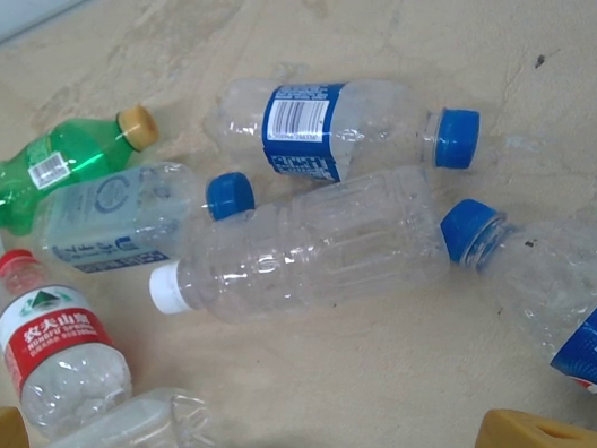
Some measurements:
(1) If a laser dot intended for the blue-labelled bottle at pixel (547, 268) fell on the green bottle at pixel (85, 149), would the dot be off to the left or right of where it should be?
Solution: left
(2) Which horizontal direction in the image must a gripper holding the yellow cap at pixel (138, 125) go to deliver it to the blue-labelled bottle at pixel (547, 268), right or left?
Solution: right
(3) Sliding the camera sideways to centre the yellow cap at pixel (138, 125), which way should it move, right or left?
Solution: left
(4) Reading the photo row by row from the bottom, which of the green bottle at pixel (85, 149) or the blue-labelled bottle at pixel (547, 268) would you reach first?
Solution: the blue-labelled bottle
(5) In the camera's view, shifting the gripper which way, left or right, would narrow the sideways gap to the green bottle at pixel (85, 149)?
Solution: left
(6) Under the rule 'ignore the blue-labelled bottle at pixel (547, 268) unless it is the farther of it and the white cap at pixel (165, 293) from the lens', is the blue-labelled bottle at pixel (547, 268) ignored?
Solution: yes
